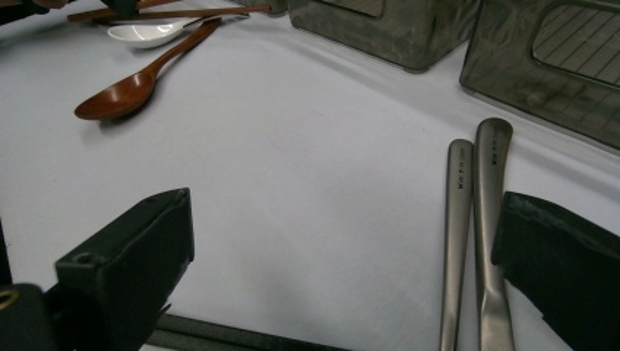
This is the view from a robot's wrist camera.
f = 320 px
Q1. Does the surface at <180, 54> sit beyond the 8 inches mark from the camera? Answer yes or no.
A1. Yes

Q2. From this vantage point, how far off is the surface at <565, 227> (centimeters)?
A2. Roughly 6.5 centimeters

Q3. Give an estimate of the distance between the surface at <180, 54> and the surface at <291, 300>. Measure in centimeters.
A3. Roughly 26.2 centimeters

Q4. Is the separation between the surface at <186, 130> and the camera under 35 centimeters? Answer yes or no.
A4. Yes

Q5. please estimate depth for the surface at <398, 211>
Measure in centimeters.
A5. Roughly 15.3 centimeters

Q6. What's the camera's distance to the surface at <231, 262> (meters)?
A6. Roughly 0.148 meters

